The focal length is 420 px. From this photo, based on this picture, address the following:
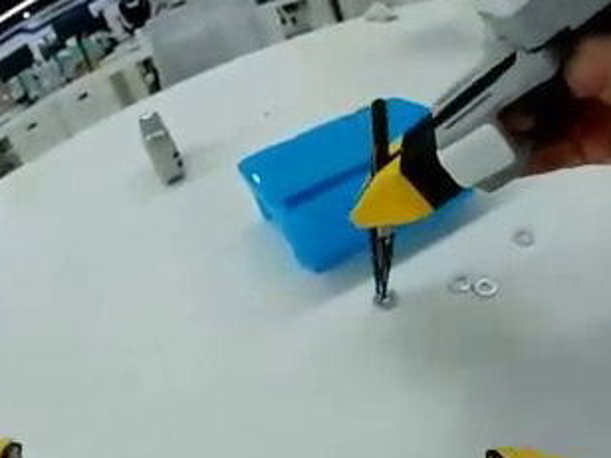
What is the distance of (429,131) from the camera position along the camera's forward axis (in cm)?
19.4

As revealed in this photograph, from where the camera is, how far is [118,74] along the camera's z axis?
2.39m

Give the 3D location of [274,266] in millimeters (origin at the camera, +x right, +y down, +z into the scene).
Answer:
(-23, 29, 315)

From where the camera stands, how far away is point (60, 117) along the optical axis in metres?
2.22

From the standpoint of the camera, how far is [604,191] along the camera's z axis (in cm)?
27.7

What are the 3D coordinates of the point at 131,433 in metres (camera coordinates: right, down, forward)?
(-0.104, 0.126, 0.219)

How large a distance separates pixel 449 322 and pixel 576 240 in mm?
116

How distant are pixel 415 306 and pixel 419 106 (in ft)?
0.64

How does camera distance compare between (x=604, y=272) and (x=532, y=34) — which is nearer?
(x=532, y=34)

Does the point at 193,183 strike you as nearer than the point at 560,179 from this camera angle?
No

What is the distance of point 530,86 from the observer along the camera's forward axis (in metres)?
0.14

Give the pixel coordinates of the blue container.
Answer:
(284, 207)

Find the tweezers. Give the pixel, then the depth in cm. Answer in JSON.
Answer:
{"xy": [383, 256], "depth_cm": 23.8}

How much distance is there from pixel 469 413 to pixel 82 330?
300 millimetres

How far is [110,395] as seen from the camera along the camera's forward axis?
0.808ft

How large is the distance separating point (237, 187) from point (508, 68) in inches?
12.42

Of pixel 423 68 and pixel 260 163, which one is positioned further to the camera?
pixel 423 68

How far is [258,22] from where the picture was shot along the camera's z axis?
1616 mm

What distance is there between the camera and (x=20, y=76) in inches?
148.59
